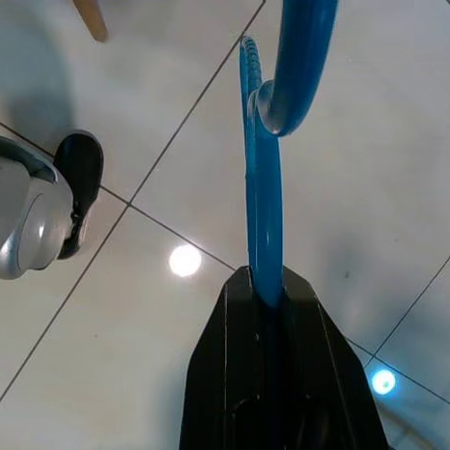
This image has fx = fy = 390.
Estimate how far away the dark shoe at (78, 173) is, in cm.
60.2
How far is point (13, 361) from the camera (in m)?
0.64
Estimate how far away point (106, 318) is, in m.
0.66
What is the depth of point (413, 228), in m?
0.73
